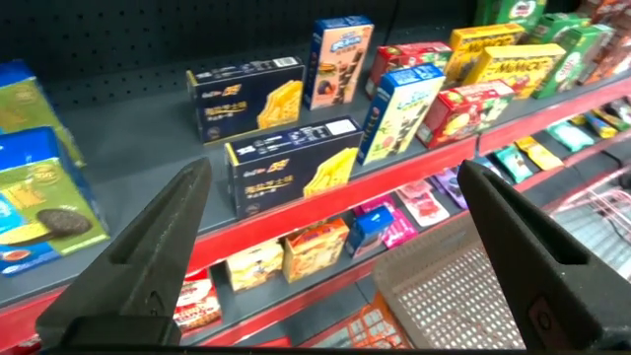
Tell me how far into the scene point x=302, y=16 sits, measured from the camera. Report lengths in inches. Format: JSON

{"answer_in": 24}

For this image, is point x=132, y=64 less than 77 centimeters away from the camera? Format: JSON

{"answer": true}

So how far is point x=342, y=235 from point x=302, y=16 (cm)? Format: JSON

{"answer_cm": 48}

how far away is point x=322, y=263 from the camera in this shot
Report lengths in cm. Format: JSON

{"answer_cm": 86}

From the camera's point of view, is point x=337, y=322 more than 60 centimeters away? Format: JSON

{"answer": true}

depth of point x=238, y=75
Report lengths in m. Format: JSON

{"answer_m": 0.45}

